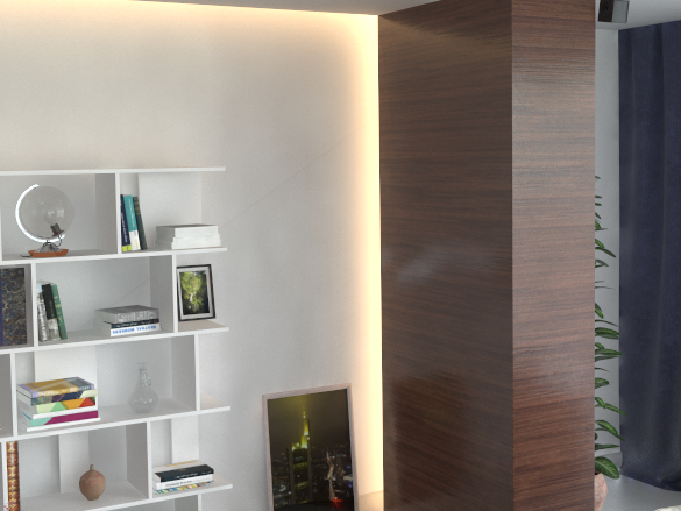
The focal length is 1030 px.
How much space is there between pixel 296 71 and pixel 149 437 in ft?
6.16

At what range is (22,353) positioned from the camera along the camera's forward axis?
4.47 m

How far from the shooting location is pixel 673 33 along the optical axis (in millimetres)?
5518

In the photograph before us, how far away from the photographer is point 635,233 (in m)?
5.84

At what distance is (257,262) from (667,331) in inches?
92.1

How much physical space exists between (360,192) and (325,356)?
0.85 meters

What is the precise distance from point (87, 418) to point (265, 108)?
1.68 meters

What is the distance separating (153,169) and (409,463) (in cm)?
193

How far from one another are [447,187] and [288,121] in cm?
89

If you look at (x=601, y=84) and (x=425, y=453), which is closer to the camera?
(x=425, y=453)

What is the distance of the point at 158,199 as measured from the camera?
15.4 ft

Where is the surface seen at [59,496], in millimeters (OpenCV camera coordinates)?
(-1232, 1057, 4527)

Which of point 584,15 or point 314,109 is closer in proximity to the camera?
point 584,15

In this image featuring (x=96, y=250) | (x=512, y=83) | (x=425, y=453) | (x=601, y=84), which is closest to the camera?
(x=512, y=83)

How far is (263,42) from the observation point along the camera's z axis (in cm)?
492

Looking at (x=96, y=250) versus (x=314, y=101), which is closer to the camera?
(x=96, y=250)

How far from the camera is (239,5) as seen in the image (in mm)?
4660

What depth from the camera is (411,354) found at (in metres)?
5.00

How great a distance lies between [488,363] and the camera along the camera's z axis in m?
4.47

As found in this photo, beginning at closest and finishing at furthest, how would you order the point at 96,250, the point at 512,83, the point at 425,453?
the point at 512,83
the point at 96,250
the point at 425,453

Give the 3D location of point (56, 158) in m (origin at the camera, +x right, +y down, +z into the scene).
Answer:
(-1.24, -0.42, 4.47)

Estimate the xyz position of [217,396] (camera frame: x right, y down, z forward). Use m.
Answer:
(-0.59, 0.67, 4.94)

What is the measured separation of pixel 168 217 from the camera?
4.72 meters
